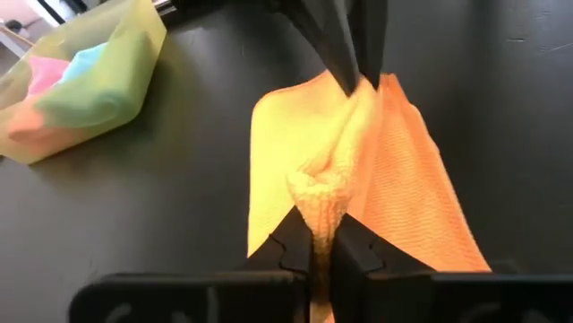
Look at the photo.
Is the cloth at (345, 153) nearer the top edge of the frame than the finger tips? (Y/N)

Y

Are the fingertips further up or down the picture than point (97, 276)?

up

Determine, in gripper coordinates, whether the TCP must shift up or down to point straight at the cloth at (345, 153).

up

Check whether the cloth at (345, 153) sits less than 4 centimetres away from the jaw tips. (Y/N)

Y

